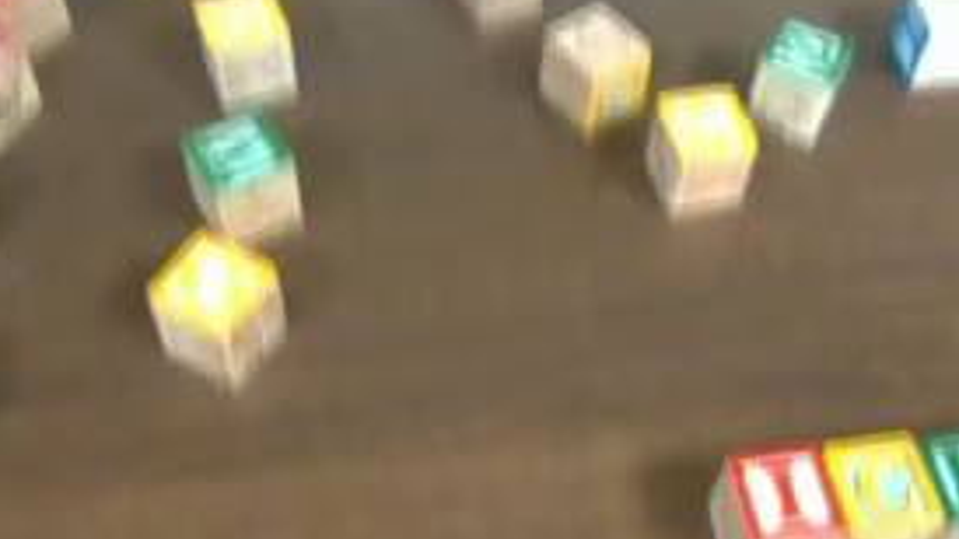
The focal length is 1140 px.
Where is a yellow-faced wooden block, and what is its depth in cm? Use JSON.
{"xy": [211, 285], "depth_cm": 36.4}
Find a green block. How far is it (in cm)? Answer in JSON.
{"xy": [810, 47], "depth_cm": 45.7}
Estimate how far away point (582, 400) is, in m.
0.389
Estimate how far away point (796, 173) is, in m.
0.459
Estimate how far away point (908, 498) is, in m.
0.343
